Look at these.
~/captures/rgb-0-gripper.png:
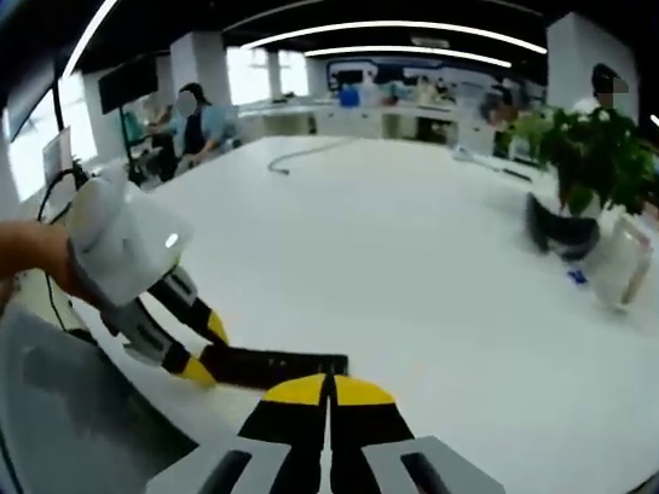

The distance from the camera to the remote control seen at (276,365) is 21.8 cm.
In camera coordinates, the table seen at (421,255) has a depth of 36.7 cm.
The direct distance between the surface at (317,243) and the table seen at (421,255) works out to 16.3 cm.
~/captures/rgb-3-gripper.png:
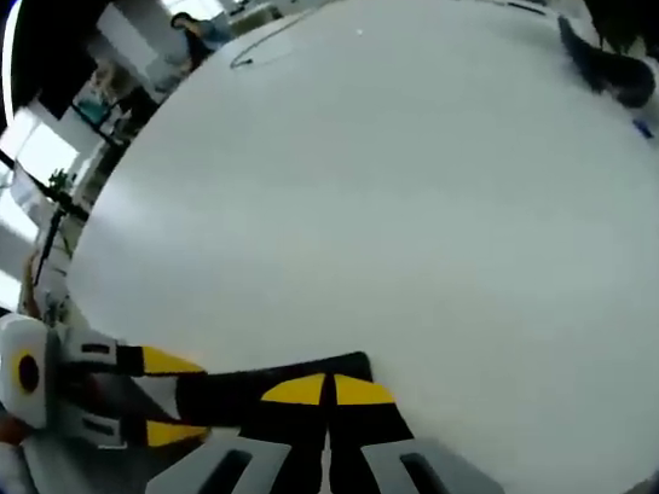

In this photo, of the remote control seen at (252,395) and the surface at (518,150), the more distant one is the surface at (518,150).
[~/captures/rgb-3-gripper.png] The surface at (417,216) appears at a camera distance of 16.4 cm.
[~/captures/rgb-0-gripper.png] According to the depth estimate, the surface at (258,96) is 390.5 cm from the camera.
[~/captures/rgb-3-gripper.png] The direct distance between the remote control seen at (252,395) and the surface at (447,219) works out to 16.8 cm.
